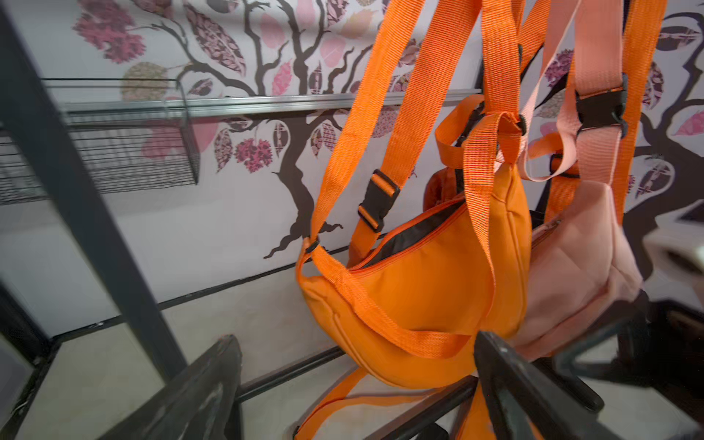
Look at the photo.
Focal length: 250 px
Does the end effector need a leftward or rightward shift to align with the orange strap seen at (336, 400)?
Left.
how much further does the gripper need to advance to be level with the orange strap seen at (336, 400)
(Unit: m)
Approximately 0.18 m.
